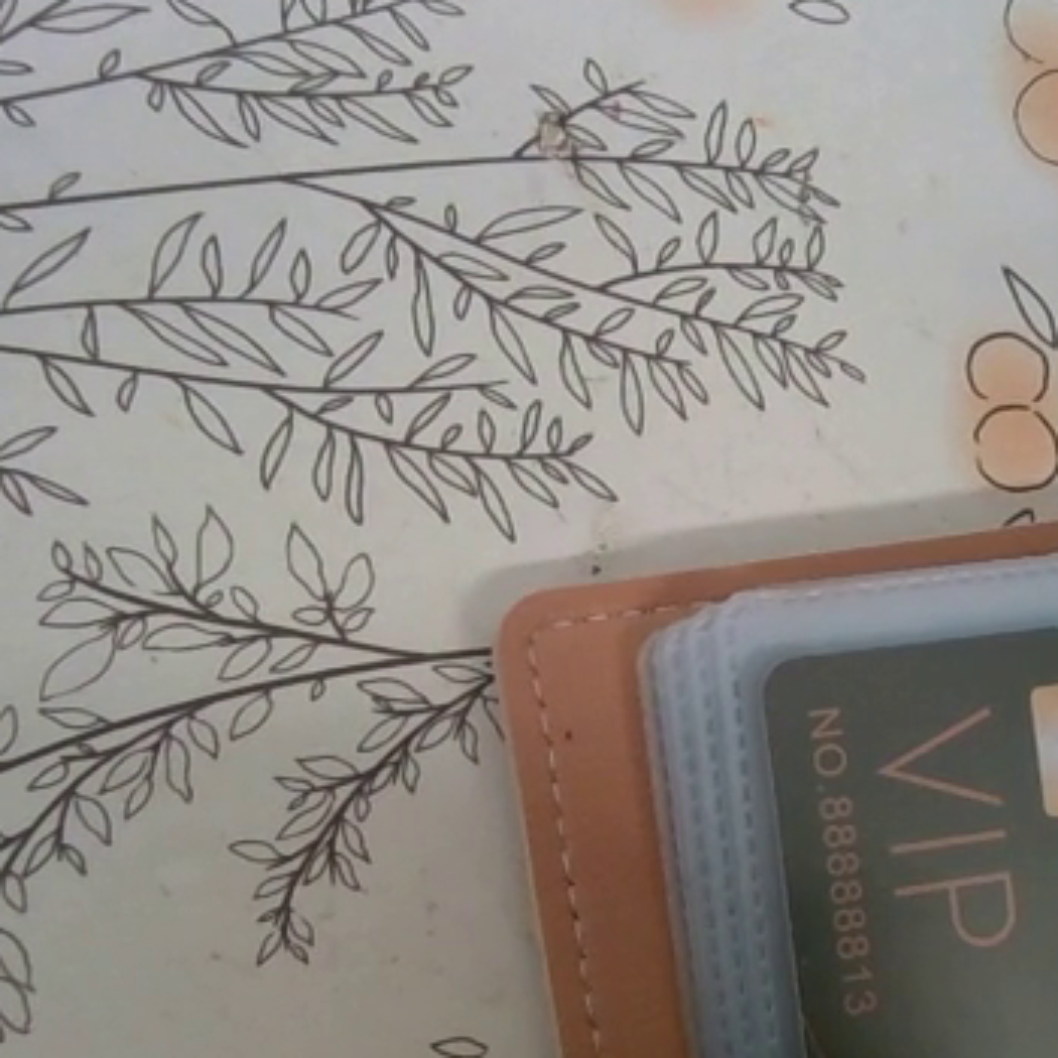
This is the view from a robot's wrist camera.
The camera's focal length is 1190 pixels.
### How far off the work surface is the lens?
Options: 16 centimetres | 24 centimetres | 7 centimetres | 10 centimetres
10 centimetres

